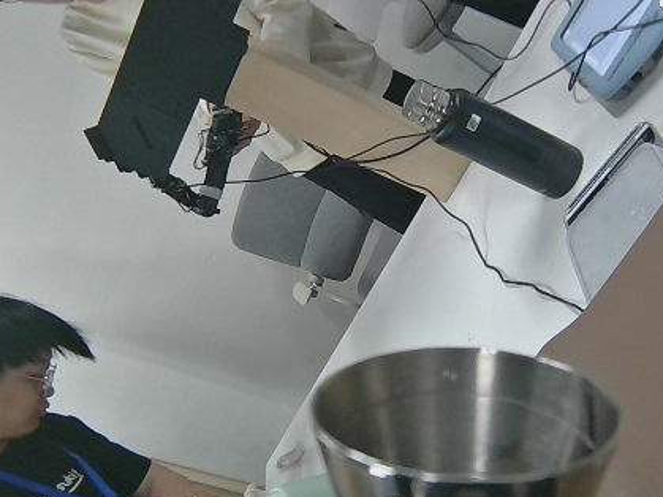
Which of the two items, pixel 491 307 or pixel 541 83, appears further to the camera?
pixel 541 83

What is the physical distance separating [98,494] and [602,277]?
98.1cm

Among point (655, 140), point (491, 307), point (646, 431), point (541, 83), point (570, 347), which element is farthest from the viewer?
point (541, 83)

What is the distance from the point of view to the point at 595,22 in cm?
91.1

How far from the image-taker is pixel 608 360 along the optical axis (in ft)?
1.83

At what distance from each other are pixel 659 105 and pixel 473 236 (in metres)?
0.36

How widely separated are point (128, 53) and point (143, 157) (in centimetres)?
16.0

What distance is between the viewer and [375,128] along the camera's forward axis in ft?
3.77

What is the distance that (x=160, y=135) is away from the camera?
113.1 centimetres

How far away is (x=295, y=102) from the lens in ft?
3.68

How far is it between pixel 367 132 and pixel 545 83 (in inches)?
10.94

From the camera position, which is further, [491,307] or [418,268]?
[418,268]

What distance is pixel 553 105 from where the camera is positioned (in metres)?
1.00

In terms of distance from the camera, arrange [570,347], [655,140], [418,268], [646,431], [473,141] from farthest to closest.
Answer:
[418,268], [473,141], [655,140], [570,347], [646,431]

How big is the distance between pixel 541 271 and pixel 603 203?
150 mm

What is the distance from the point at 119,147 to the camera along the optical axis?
1134mm

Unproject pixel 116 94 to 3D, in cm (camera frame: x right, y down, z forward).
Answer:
(-30.8, -22.2, 109.1)

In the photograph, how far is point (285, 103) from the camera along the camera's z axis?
112.2cm

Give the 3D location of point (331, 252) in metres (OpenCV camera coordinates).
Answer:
(0.001, 0.013, 2.373)

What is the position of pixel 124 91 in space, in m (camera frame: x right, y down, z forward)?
(-0.296, -0.226, 1.091)

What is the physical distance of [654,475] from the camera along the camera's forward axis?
0.47 meters

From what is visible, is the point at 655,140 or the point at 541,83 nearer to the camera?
the point at 655,140

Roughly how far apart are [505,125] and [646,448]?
452 millimetres
